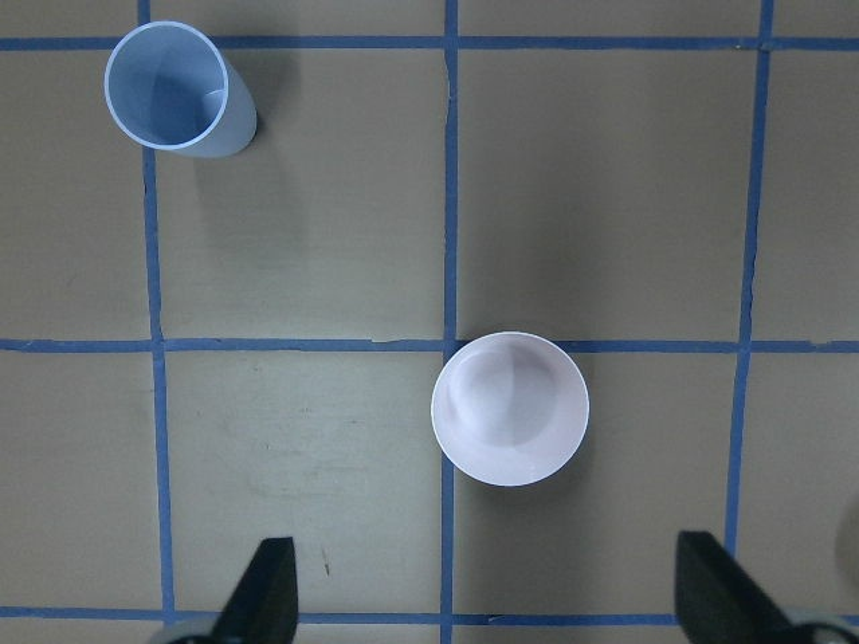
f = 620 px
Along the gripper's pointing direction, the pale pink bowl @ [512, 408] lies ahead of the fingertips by 348 mm.
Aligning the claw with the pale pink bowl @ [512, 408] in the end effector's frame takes 52 mm to the right and 49 mm down.
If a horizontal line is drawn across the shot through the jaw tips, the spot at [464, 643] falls below it.
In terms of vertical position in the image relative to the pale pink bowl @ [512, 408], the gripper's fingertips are further down.
